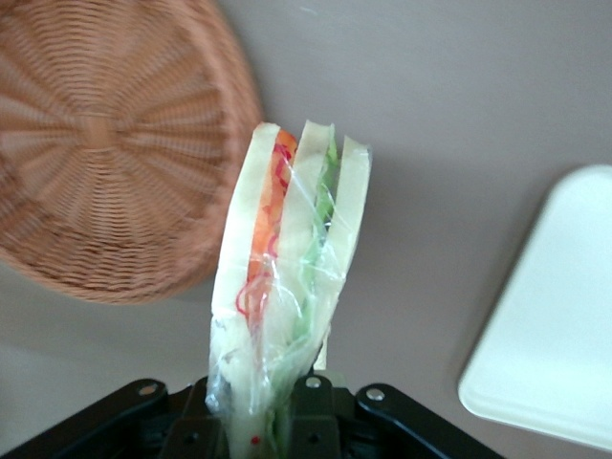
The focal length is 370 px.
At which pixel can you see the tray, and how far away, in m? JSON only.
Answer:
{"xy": [555, 336], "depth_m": 0.350}

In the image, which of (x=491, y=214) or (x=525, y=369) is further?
(x=525, y=369)

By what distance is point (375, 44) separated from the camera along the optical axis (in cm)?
28.1

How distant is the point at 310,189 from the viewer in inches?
6.25

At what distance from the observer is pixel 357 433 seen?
0.106 meters

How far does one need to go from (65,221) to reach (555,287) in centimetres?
46.2

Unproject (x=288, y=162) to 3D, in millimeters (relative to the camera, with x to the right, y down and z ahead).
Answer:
(-9, -33, 167)

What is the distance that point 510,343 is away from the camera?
359 millimetres

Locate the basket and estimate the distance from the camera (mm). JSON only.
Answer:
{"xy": [105, 143], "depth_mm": 319}

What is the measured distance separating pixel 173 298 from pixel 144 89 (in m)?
0.205

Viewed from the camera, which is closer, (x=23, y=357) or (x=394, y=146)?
(x=394, y=146)

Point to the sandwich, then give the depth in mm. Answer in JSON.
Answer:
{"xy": [287, 287], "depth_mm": 140}

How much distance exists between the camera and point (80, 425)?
0.096m

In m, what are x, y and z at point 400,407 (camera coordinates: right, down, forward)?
(0.025, 0.048, 0.103)

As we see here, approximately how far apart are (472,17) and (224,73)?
0.184 m

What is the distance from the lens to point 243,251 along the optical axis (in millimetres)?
143

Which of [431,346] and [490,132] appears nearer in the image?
[490,132]

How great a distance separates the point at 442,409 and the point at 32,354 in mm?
477

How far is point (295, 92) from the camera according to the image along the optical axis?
0.982 ft

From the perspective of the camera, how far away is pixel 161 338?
408 millimetres
